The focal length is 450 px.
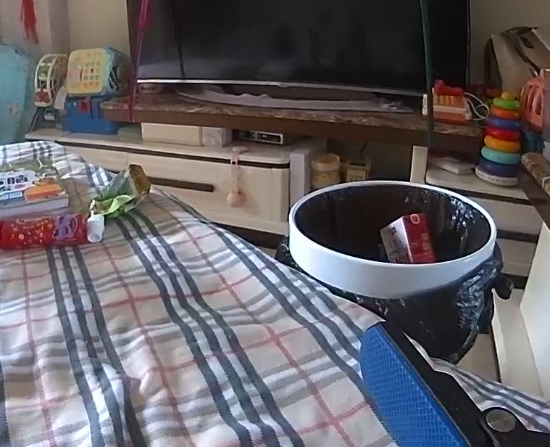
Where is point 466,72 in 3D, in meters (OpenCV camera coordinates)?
(0.597, -0.430, 1.211)

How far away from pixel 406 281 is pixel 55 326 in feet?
0.827

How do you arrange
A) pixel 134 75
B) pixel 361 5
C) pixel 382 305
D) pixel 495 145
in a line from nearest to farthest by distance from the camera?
1. pixel 382 305
2. pixel 495 145
3. pixel 361 5
4. pixel 134 75

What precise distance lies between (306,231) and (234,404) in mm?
241

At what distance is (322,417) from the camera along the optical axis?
0.231 meters

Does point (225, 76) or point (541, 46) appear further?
point (225, 76)

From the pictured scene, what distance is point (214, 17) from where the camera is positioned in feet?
4.643

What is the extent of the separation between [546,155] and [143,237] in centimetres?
85.2

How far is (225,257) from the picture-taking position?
384 mm

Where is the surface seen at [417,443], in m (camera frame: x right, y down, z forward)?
(0.032, 0.046, 0.084)

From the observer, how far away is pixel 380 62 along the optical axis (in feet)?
4.234

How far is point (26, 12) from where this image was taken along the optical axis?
67.53 inches

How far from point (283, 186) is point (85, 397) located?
1143mm

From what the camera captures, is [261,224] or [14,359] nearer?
[14,359]

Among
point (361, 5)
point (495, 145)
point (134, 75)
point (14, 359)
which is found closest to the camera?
point (14, 359)

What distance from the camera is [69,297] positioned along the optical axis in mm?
308

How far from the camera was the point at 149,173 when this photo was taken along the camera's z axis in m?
1.479

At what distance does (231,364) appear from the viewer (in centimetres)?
26.5

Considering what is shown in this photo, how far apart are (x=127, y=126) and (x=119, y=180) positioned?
48.32 inches

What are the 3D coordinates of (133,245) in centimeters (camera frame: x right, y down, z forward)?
(-12.8, 2.1, 39.4)

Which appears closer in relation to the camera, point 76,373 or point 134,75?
point 76,373

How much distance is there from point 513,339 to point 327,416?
808mm

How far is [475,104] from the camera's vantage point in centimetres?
122.1
